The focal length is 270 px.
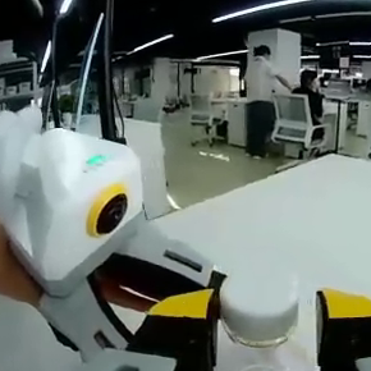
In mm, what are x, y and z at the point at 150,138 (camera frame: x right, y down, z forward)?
(-268, -338, 1978)

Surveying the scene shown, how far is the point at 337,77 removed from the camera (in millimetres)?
2858

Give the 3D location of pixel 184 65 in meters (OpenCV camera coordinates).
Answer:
(-0.111, -2.404, 5.140)

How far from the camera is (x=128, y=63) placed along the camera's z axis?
514.6 centimetres

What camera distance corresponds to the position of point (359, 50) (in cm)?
404.1

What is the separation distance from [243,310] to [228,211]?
0.466 metres

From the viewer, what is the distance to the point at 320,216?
18.90 inches

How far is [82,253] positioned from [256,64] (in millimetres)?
3819

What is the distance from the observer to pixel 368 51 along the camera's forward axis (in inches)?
154.76

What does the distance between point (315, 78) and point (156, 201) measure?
2092 mm

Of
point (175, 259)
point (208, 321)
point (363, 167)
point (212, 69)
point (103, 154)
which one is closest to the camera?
point (208, 321)

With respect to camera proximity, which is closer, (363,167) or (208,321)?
(208,321)

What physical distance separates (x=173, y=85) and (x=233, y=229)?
17.046ft

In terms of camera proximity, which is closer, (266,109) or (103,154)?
(103,154)

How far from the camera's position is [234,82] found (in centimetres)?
487.8

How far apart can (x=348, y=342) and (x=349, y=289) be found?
0.972 feet

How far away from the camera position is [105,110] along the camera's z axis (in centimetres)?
56.2

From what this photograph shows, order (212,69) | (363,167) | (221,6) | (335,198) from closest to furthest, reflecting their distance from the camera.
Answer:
(335,198), (363,167), (221,6), (212,69)

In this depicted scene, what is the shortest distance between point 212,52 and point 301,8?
6.698 feet

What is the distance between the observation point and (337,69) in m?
2.766

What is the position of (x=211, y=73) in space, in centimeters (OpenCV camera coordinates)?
(43.9, -219.6, 500.2)

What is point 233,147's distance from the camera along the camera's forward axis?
430.7cm

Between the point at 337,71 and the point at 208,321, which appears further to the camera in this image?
the point at 337,71
